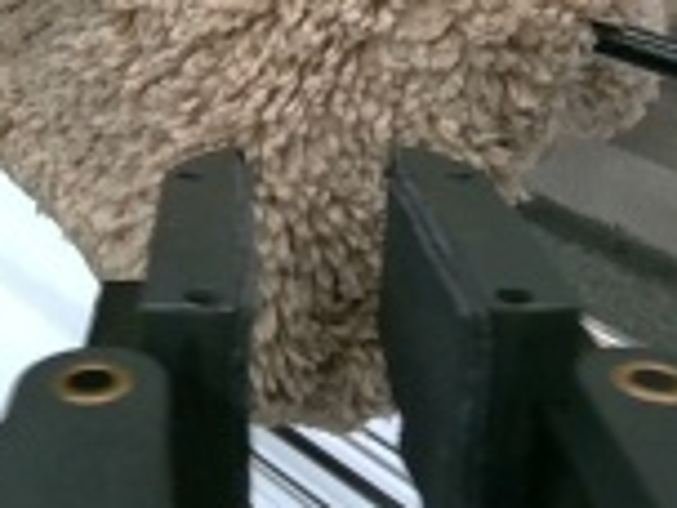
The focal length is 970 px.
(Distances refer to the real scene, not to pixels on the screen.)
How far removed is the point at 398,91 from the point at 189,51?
3.1 cm

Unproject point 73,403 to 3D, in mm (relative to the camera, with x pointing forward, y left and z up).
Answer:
(65, 18, -10)

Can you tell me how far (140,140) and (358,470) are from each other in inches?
10.70

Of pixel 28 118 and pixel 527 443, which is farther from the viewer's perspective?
pixel 28 118

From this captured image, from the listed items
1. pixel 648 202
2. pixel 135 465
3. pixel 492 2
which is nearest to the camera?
pixel 135 465

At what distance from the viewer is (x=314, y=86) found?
129 mm

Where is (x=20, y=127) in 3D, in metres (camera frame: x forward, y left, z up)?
(0.157, 0.054, 0.021)

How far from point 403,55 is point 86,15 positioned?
0.169ft

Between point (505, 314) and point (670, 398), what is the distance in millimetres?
12

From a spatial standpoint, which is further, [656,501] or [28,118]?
[28,118]

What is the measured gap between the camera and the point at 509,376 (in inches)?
2.94

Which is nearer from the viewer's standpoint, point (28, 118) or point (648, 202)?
point (28, 118)

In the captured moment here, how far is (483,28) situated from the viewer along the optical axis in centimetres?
12.4

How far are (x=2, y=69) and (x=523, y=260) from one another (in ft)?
0.36

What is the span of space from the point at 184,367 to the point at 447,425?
0.02m

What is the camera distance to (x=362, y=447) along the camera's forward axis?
39.9 cm

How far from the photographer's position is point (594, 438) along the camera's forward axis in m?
0.07

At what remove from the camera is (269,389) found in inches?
4.58

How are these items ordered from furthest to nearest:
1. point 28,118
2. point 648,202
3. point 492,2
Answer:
point 648,202 → point 28,118 → point 492,2

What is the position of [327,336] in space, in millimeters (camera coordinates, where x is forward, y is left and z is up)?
(114, 2, -9)

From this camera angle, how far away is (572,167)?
1632mm

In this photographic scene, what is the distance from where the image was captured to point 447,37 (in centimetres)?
12.5

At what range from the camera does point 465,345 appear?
7.5cm
